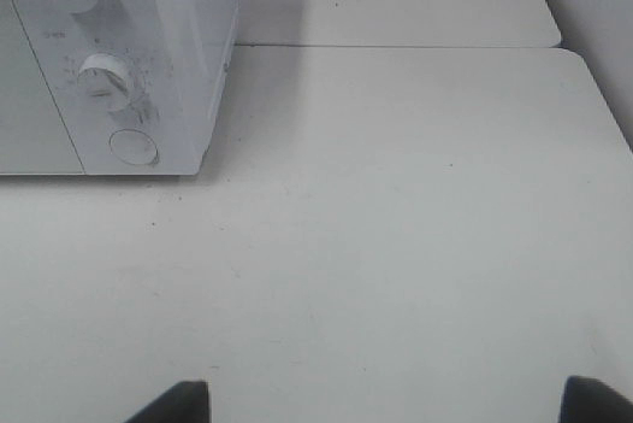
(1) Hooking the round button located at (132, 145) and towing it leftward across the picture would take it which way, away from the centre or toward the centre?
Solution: away from the centre
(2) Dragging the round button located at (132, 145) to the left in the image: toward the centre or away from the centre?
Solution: away from the centre
